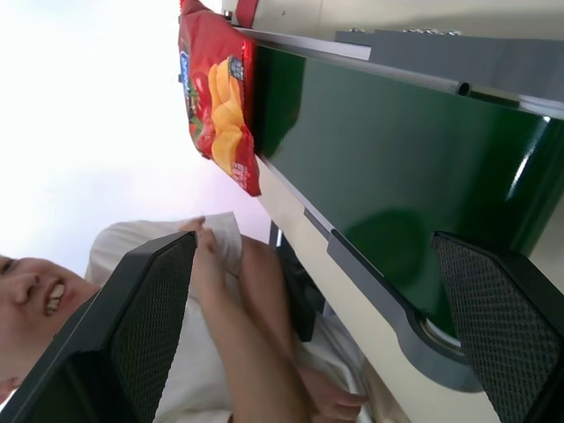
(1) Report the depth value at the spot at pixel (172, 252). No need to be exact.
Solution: About 0.08m.
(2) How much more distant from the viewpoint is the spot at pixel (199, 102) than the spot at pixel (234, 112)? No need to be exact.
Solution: About 0.05m.
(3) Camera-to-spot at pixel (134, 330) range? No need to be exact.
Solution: About 0.06m.
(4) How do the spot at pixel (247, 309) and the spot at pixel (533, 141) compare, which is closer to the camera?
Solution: The spot at pixel (533, 141).
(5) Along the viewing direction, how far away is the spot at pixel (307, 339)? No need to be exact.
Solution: About 0.62m.
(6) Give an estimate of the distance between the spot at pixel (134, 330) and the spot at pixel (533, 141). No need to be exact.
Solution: About 0.10m.
